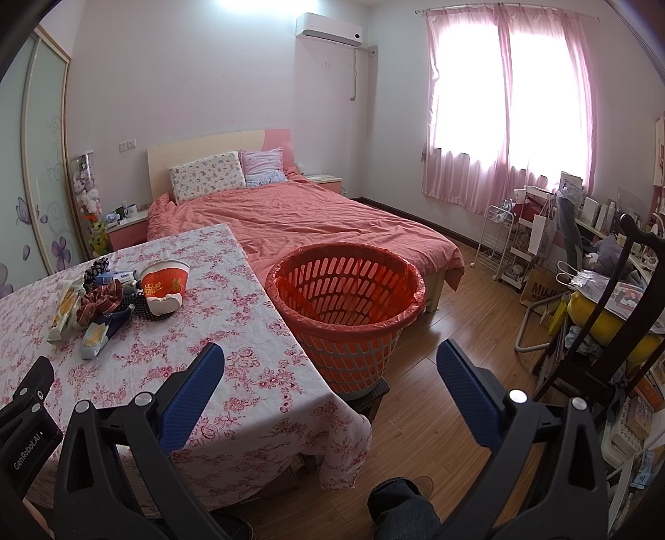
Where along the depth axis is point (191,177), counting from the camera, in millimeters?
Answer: 1848 mm
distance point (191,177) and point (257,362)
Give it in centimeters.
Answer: 213.2 cm
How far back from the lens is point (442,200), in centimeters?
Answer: 245.1 cm
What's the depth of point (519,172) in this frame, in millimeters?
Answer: 1613 mm
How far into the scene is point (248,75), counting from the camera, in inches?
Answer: 74.0 in
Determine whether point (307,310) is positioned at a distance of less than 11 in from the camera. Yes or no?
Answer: no
